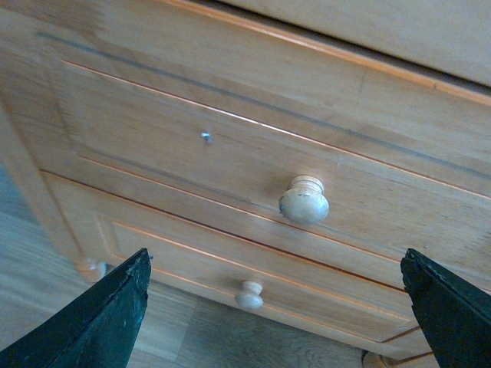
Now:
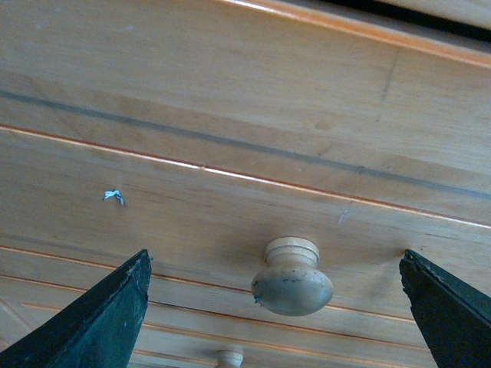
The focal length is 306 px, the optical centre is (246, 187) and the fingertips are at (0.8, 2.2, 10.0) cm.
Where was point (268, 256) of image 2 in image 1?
[291, 186]
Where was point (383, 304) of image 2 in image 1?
[367, 240]
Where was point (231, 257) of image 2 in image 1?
[267, 189]
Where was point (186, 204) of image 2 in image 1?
[246, 146]
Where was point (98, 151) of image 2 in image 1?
[203, 108]
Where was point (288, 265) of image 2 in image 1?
[303, 188]
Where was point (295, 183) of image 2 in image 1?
[312, 138]
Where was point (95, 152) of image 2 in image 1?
[201, 109]
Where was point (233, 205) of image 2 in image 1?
[274, 149]
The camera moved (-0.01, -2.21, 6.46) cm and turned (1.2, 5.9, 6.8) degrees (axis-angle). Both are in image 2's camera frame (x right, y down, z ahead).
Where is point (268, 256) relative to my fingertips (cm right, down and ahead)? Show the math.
Match in image 1: (291, 186)
Lens distortion: small
Without the rotation = (291, 186) rotated by (-1.2, -5.9, -6.8) degrees = (259, 189)
Parallax in y = 189 - 256 = -67 px
Pixels from centre = 189 - 187 = 2 px
Depth = (focal length * move down - pixels from centre * move ahead) / parallax = (306 * (-2.21) - 2 * 6.46) / (-67) = (-676.26 - 12.92) / (-67) = -689.18 / (-67) = 10.3 cm
Right of the camera = (x - centre x) * depth / focal length = (268 - 246) * 10.3 / 306 = 0.7 cm
Down from the camera = (y - centre y) * depth / focal length = (256 - 187) * 10.3 / 306 = 2.3 cm
Offset = (right, down, depth) - fingertips = (0.7, 2.3, 10.3) - (0.8, 2.2, 10.0) = (-0.1, 0.1, 0.3) cm
Between the fingers? yes
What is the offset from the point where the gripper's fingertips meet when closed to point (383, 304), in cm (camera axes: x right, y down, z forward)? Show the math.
Match in image 1: (367, 240)
Lens distortion: small
Without the rotation = (367, 240) rotated by (-1.2, -5.9, -6.8) degrees = (338, 232)
Parallax in y = 232 - 304 = -72 px
Pixels from centre = 232 - 187 = 45 px
Depth = (focal length * move down - pixels from centre * move ahead) / parallax = (306 * (-2.21) - 45 * 6.46) / (-72) = (-676.26 - 290.7) / (-72) = -966.96 / (-72) = 13.4 cm
Right of the camera = (x - centre x) * depth / focal length = (383 - 246) * 13.4 / 306 = 6.0 cm
Down from the camera = (y - centre y) * depth / focal length = (304 - 187) * 13.4 / 306 = 5.1 cm
Offset = (right, down, depth) - fingertips = (6.0, 5.1, 13.4) - (0.8, 2.2, 10.0) = (5.2, 2.9, 3.4) cm
Between the fingers? no
